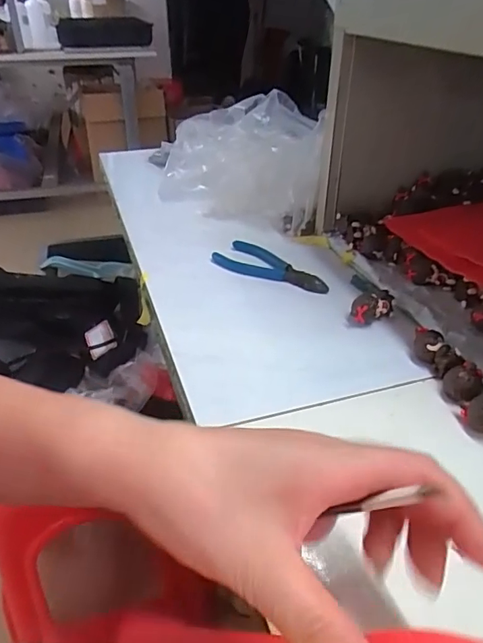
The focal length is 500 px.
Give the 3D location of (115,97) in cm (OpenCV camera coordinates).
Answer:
(-66.6, -118.2, 266.0)

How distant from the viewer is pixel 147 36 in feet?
7.716

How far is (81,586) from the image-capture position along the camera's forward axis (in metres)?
1.054

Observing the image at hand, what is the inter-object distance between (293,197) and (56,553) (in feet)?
3.042

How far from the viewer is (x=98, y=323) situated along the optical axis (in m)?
0.689

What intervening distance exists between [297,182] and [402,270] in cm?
16.8

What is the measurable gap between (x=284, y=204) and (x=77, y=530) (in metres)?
0.871

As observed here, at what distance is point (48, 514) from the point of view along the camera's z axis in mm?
721

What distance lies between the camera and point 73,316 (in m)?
0.701

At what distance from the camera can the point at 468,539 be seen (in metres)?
0.193

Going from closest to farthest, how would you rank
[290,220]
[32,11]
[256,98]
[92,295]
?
[290,220]
[92,295]
[256,98]
[32,11]

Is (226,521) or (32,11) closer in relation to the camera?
(226,521)

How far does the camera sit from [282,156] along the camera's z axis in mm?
562

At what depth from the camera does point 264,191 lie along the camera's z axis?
61.4cm

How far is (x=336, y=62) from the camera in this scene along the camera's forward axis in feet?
1.580

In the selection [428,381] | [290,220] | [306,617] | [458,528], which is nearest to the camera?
[306,617]

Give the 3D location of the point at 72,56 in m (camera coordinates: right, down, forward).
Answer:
(-0.722, -1.131, 2.157)

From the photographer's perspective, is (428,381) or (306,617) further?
(428,381)

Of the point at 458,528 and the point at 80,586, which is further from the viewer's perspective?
the point at 80,586

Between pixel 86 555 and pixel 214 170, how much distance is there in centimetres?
87.4

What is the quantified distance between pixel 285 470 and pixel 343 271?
0.357 metres

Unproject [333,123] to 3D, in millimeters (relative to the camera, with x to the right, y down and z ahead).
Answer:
(95, -204, 521)

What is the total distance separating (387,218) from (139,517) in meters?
0.442
